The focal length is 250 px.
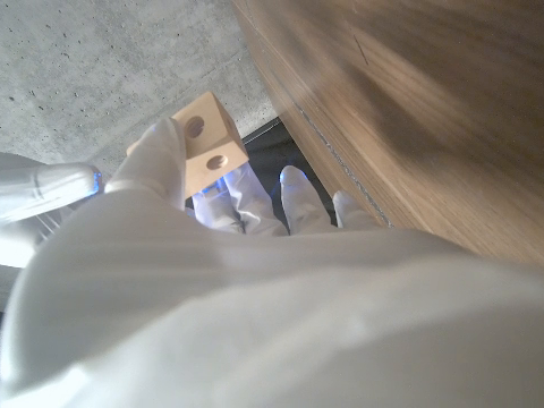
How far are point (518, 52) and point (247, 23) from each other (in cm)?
56.3

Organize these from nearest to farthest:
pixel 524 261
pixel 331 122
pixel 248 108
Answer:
pixel 524 261 < pixel 331 122 < pixel 248 108

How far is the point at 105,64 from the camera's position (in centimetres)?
62.2

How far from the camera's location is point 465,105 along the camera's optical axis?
0.123m

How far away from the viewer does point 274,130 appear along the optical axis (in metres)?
0.856

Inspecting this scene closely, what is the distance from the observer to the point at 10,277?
96.8 cm

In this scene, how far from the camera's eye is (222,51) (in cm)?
70.6

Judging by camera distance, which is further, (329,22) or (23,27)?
(23,27)

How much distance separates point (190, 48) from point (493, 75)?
72.6 cm

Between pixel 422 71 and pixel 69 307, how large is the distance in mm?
171

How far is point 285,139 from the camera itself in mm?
822

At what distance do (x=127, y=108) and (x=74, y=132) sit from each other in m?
0.161

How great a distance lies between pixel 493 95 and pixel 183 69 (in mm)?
745

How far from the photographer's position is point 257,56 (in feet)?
2.041

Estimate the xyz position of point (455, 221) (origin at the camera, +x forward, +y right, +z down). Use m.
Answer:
(0.179, 0.125, 0.011)

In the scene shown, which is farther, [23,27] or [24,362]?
[23,27]

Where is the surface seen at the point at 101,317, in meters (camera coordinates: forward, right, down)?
(0.050, -0.035, 0.022)

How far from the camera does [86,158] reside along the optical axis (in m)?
0.752

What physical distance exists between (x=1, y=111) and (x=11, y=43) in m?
0.165

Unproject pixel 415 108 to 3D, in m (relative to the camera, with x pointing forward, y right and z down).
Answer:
(0.158, 0.086, -0.053)

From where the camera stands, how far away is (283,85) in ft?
1.646

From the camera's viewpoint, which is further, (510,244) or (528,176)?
(510,244)

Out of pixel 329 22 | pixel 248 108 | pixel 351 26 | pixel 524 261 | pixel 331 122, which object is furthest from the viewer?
pixel 248 108
